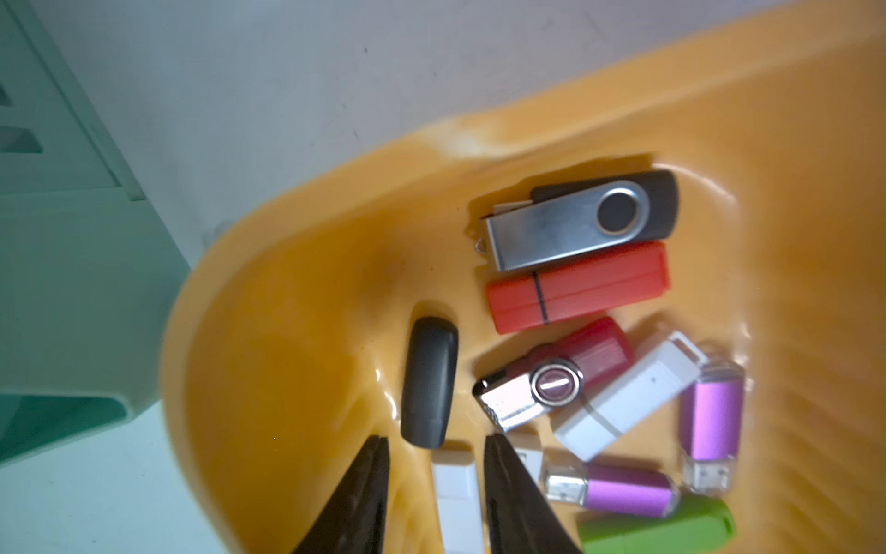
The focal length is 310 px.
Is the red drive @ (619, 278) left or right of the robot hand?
right
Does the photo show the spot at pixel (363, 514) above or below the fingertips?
below
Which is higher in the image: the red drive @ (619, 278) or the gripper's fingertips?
the red drive @ (619, 278)
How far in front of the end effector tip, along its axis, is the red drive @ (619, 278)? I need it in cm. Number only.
2.3
